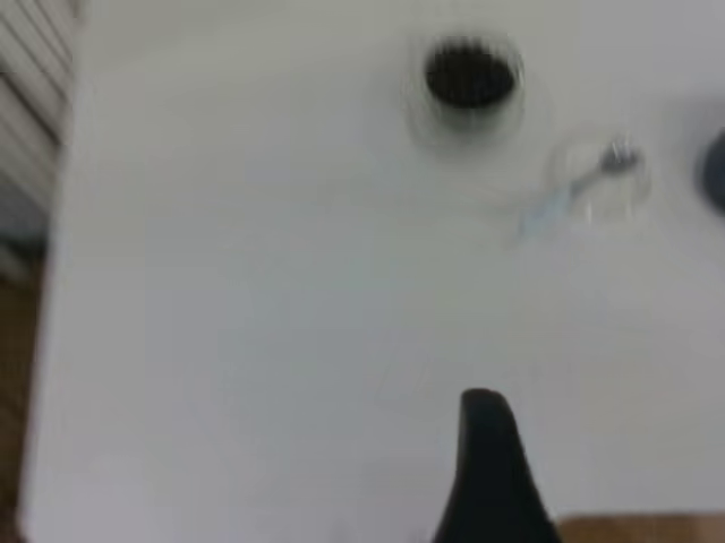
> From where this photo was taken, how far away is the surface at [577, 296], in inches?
23.6 in or so.
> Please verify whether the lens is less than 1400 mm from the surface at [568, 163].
Yes
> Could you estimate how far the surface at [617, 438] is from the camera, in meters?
The camera is 0.560 m from the surface at [617, 438].
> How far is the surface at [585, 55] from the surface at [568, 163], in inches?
It's about 4.7 in.
